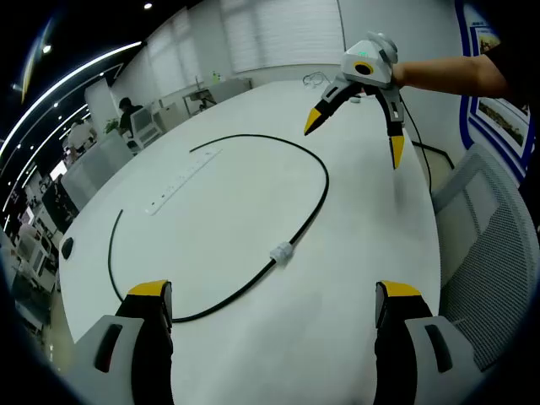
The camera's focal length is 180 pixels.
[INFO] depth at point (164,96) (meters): 3.23
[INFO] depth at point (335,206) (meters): 0.30
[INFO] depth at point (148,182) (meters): 0.48
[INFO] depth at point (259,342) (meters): 0.17
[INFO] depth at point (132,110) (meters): 1.88
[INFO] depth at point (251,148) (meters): 0.50
